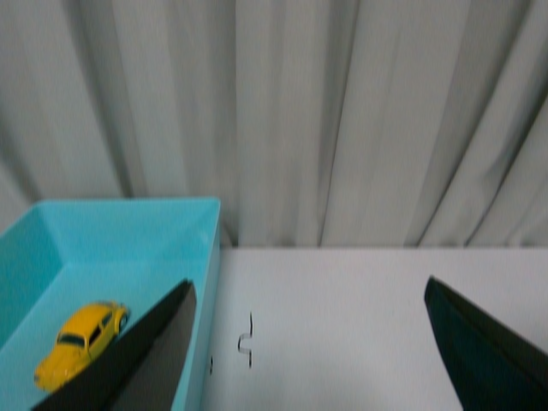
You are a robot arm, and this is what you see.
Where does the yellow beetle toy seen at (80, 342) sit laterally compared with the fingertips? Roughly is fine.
left 20 cm
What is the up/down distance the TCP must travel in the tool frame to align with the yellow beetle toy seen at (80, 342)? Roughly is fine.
down 20 cm
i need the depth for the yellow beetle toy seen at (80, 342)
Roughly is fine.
33 cm
